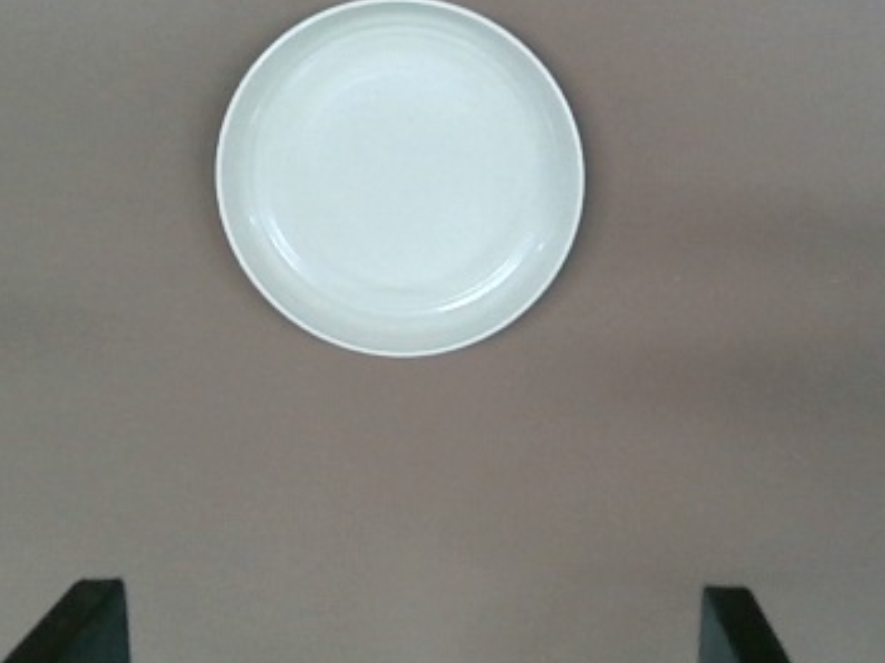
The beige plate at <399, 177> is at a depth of twenty-two inches.
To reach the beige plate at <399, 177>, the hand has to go left.
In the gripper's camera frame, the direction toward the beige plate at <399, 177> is up.
